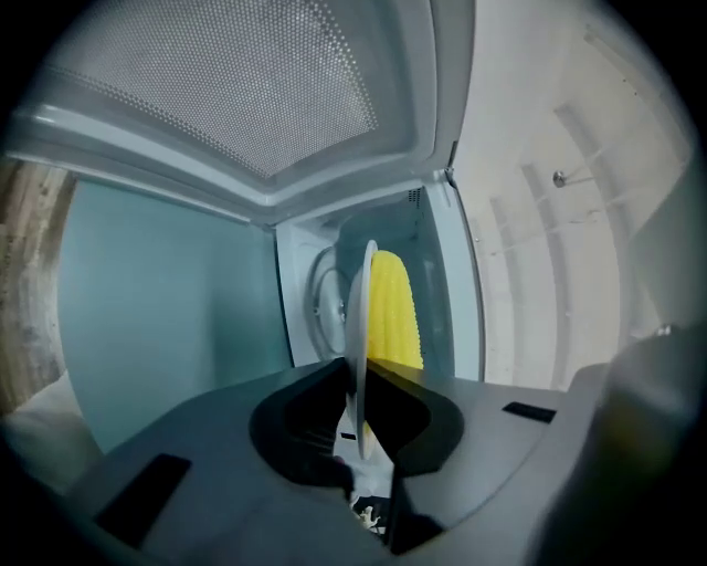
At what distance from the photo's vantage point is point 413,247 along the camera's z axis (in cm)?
37.4

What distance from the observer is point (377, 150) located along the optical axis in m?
0.115

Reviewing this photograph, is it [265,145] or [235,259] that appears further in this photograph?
[235,259]

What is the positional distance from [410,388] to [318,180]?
176 mm

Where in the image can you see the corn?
(391, 311)

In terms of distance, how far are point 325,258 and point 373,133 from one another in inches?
7.92

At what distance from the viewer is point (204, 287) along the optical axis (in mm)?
130

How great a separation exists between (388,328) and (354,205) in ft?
0.483

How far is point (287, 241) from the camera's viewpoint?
0.214 m

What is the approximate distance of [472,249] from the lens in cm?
14.1

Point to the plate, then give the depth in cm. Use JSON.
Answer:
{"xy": [359, 331], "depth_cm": 9.4}

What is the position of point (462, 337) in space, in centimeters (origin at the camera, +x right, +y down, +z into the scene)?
(10.9, 5.6, 14.5)

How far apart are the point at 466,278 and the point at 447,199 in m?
0.082

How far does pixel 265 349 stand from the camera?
18.9cm

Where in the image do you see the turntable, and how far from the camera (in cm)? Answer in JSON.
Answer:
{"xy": [320, 299], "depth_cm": 25.1}

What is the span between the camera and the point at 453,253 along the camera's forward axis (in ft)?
0.486

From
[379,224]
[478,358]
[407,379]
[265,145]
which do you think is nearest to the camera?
[407,379]

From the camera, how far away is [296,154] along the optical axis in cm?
10.9

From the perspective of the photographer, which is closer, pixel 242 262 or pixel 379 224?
pixel 242 262

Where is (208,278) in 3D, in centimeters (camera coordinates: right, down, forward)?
(-14.3, -0.4, 13.5)
